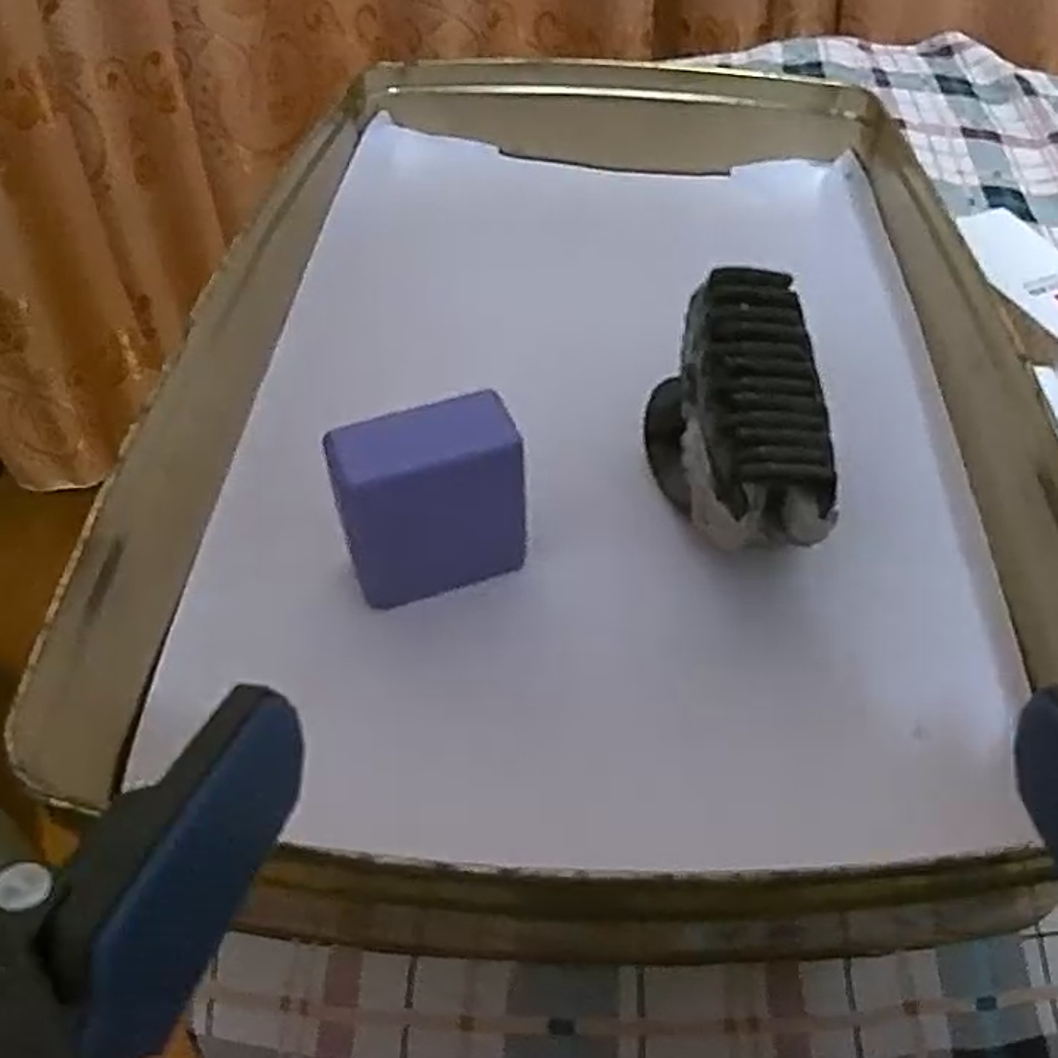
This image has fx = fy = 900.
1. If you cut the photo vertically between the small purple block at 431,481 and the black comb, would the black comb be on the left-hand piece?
no
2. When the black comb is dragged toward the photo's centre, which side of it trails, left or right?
right
